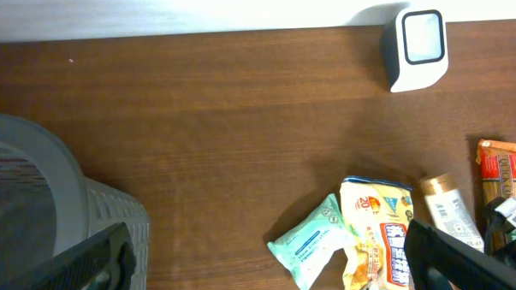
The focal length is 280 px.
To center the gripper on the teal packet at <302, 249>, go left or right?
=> right
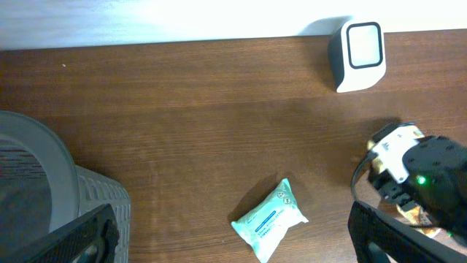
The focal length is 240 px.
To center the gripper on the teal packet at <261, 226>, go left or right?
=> right
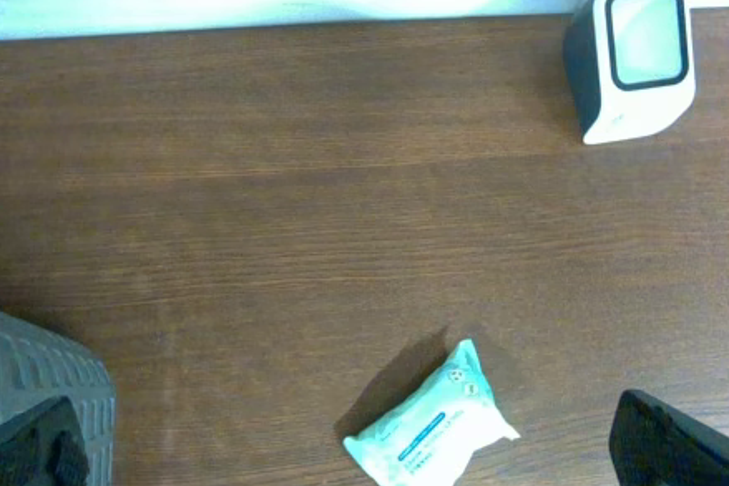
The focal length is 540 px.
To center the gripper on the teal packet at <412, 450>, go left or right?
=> right
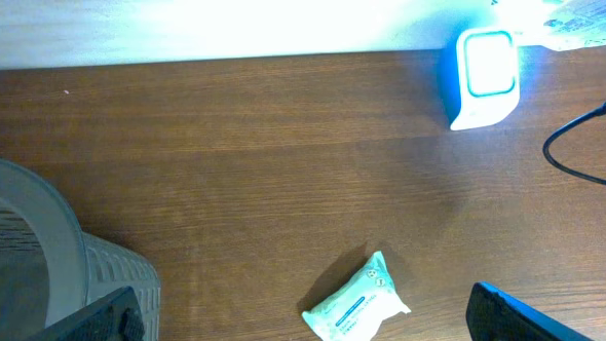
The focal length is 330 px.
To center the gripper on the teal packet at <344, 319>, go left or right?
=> right
